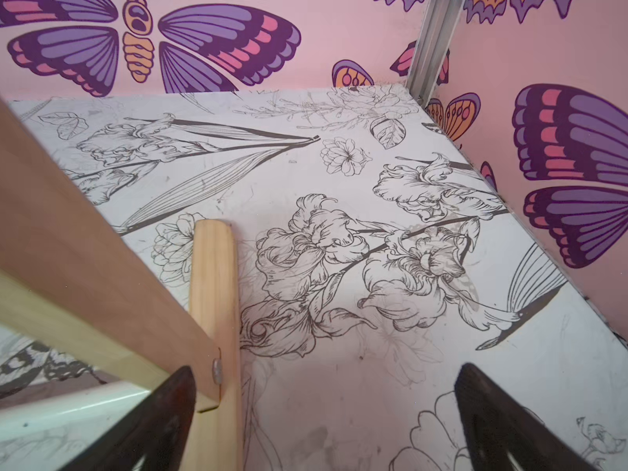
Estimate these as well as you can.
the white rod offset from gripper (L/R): Left by 5.1 in.
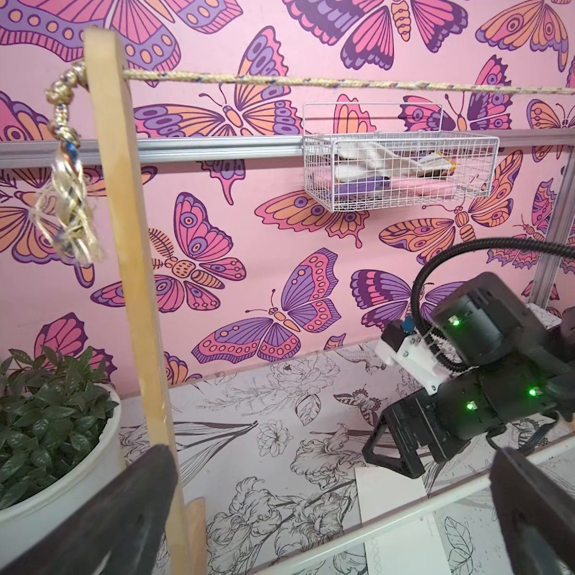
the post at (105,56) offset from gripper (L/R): Left by 3.7 in.
